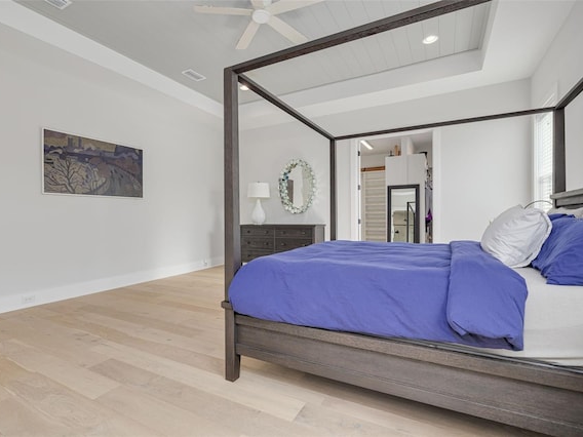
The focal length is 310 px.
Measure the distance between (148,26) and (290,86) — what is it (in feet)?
6.93

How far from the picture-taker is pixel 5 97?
3.01m

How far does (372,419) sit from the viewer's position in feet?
4.78

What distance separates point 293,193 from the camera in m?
5.45

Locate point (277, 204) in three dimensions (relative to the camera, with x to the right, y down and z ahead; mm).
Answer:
(-260, -251, 5607)

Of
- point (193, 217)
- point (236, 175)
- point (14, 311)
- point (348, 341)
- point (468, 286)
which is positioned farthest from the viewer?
point (193, 217)

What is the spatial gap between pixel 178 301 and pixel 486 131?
14.1 ft

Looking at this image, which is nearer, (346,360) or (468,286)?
(468,286)

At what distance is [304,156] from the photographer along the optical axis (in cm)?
537

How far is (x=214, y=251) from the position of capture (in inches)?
229

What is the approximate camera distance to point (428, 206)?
20.1 feet

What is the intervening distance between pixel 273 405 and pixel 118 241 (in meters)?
3.45

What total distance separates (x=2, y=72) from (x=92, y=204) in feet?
5.15

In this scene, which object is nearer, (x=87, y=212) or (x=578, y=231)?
(x=578, y=231)

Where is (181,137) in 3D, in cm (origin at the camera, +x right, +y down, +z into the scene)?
(-185, -135, 511)

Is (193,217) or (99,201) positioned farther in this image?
(193,217)

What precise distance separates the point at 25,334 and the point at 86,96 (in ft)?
9.17

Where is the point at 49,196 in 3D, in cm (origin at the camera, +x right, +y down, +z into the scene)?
(-271, -25, 337)

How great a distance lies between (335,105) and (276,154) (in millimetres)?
1447

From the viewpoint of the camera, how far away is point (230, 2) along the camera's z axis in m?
2.82

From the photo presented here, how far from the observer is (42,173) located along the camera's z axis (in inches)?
129

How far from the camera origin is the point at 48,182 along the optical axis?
3.34m

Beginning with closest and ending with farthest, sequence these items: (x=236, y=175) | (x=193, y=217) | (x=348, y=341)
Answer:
(x=348, y=341), (x=236, y=175), (x=193, y=217)
